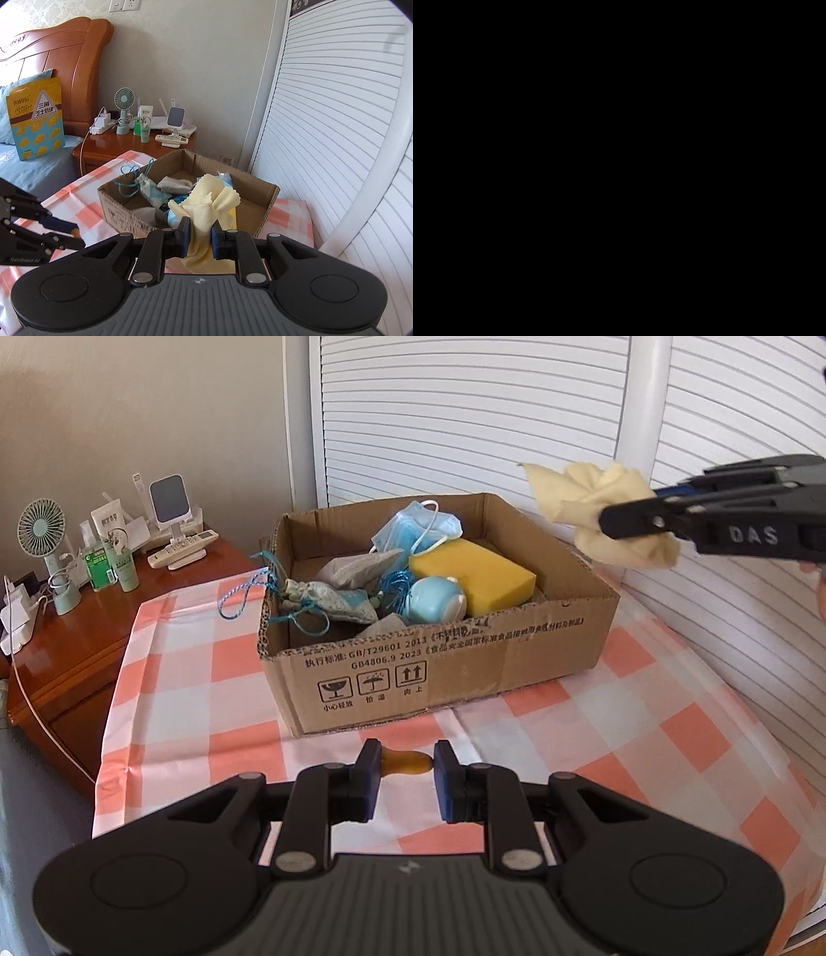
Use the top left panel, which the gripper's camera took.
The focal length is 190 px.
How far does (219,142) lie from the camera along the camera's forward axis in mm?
1058

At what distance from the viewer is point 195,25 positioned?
72.2 cm

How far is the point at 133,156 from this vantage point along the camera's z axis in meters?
0.554

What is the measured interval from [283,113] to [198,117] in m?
0.450

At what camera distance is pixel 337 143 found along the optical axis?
0.371 m

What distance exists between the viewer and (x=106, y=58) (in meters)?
0.797

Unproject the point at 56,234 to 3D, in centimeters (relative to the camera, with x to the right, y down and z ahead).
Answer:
(-16.3, 6.4, 16.7)

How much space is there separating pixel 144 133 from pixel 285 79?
0.644 metres

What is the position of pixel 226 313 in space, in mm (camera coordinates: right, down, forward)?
(7, 36, 41)

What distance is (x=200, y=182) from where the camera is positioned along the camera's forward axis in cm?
17.7

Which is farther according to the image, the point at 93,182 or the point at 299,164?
the point at 299,164

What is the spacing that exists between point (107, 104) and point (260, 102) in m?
0.828

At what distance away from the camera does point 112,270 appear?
57 mm

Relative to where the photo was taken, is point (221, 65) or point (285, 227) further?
point (221, 65)

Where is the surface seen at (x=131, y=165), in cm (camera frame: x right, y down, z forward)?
(-18.9, -3.5, 51.1)

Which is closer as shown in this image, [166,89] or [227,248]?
[227,248]

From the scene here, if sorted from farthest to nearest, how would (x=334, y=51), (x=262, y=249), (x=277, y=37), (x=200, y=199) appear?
(x=277, y=37) → (x=334, y=51) → (x=200, y=199) → (x=262, y=249)

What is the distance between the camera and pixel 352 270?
47 mm

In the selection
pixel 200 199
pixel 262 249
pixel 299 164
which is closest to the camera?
pixel 262 249

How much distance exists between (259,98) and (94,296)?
101.2 cm

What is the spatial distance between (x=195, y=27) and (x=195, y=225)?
973 mm

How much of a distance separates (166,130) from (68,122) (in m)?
0.505

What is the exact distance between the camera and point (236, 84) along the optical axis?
0.880 metres
